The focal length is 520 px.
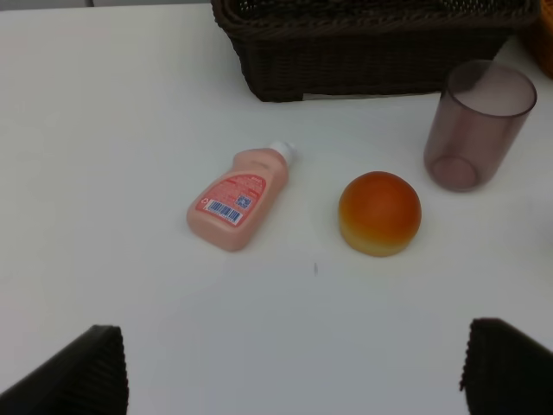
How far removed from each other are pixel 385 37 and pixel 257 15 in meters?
0.163

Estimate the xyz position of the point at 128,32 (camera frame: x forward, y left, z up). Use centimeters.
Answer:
(64.3, 17.9, 20.9)

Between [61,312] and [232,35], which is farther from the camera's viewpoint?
[232,35]

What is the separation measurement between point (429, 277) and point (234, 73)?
31.7cm

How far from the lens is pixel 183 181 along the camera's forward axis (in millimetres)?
488

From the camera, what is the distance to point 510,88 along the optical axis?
0.433 metres

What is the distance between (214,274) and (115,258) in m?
0.083

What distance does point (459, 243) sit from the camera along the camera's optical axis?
449mm

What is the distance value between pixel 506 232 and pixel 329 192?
0.156m

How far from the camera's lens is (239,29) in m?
0.473

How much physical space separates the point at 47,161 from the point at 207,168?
0.496 feet

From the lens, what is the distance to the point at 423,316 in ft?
1.324

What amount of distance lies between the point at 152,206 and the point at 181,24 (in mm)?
293

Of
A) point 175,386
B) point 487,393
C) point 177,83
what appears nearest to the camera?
point 487,393

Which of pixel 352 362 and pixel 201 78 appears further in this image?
pixel 201 78

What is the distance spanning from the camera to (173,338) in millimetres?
387

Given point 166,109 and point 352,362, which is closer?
point 352,362

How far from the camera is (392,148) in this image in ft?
1.715

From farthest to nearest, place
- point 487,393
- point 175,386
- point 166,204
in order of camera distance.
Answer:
1. point 166,204
2. point 175,386
3. point 487,393

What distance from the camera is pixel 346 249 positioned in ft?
1.452

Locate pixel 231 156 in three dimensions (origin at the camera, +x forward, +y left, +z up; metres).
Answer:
(0.510, 0.043, 0.046)

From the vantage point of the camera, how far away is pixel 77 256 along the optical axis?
1.418 ft

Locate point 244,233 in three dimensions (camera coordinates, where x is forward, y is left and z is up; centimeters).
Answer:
(42.7, 2.5, -2.3)
